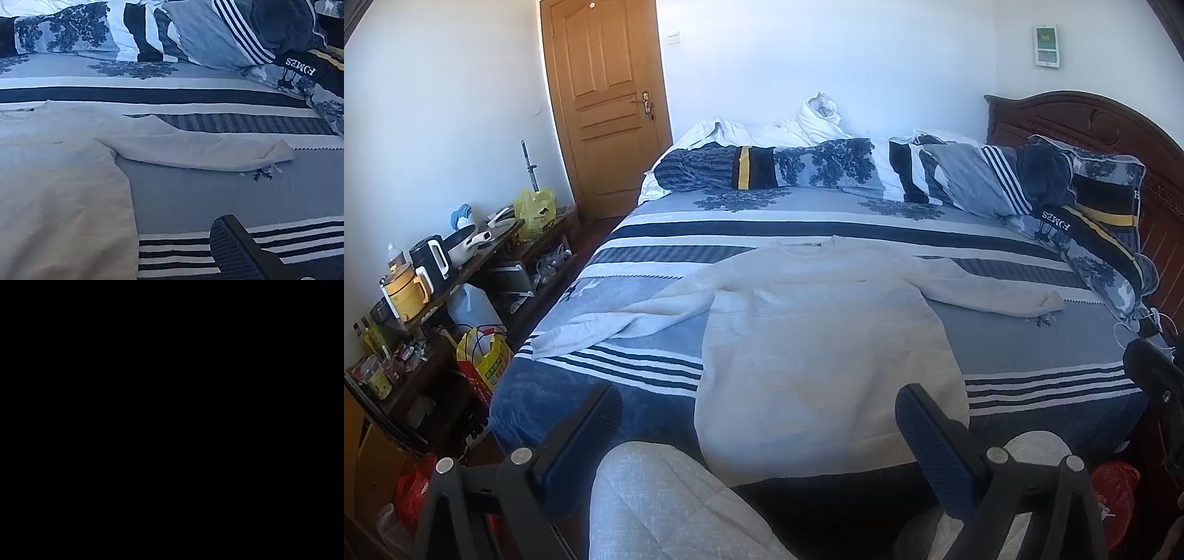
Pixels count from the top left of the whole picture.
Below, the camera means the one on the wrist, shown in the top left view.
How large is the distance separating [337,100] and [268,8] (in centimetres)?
37.6

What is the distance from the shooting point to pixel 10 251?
44.3 cm

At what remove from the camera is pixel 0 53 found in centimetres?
114.2

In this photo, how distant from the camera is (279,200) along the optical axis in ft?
2.14

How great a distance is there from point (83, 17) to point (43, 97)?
496 mm

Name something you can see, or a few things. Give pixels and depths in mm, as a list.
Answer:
- pale grey long-sleeved sweater (24,207): 525 mm
- bed (266,211): 621 mm

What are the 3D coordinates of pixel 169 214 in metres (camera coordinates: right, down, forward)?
(0.000, 0.139, 0.588)

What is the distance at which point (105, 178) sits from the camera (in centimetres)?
62.3

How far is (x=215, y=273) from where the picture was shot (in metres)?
0.50

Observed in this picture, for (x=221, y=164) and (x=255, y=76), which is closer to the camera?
(x=221, y=164)

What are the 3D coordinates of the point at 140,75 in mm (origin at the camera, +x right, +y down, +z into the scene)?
(-107, -226, 1092)

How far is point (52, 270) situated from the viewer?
43.1cm

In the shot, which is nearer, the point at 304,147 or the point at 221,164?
the point at 221,164

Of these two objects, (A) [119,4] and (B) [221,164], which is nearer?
(B) [221,164]

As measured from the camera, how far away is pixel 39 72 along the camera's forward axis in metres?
1.04

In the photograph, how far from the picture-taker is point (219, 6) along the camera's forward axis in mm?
1049

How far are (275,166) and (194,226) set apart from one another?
0.29 m

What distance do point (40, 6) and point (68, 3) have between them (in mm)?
162
